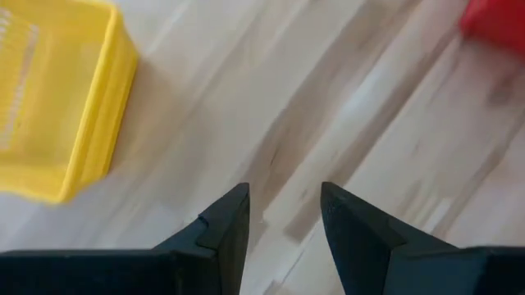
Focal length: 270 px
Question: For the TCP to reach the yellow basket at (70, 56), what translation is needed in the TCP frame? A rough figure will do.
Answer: Along the gripper's own axes, the yellow basket is offset from the fingertips by 20 cm to the left, 5 cm up and 17 cm forward.

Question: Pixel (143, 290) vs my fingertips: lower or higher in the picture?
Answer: Pixel (143, 290) is lower in the picture.

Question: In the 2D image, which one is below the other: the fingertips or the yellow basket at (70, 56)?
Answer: The fingertips appear below the yellow basket at (70, 56) in the 2D image.

